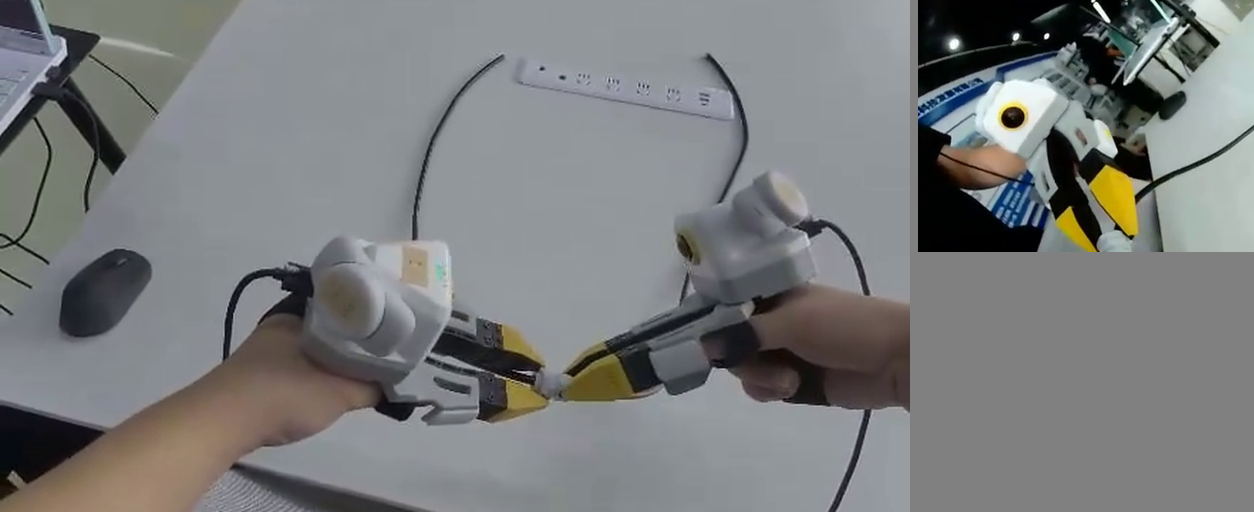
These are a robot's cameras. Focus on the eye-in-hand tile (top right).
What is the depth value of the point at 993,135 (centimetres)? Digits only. 16.6
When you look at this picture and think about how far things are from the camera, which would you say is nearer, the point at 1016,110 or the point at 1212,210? point at 1016,110
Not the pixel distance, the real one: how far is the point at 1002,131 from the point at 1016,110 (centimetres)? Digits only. 2.2
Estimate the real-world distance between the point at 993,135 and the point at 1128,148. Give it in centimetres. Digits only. 92.0
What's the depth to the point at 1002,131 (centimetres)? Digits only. 16.8
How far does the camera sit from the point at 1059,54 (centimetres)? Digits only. 410.3
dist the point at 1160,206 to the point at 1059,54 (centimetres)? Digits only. 418.7
